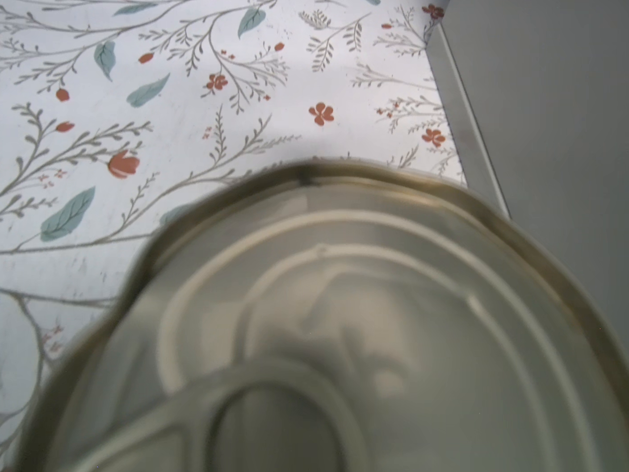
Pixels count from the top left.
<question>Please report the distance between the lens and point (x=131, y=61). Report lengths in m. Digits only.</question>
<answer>0.198</answer>
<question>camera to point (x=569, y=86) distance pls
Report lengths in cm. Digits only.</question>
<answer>11.2</answer>
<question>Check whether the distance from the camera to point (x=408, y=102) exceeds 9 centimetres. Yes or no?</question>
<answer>Yes</answer>
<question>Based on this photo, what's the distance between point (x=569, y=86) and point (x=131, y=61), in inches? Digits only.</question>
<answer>9.5</answer>
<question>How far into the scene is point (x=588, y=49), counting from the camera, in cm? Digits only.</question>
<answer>10.4</answer>
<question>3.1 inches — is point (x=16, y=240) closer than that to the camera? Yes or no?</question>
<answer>No</answer>
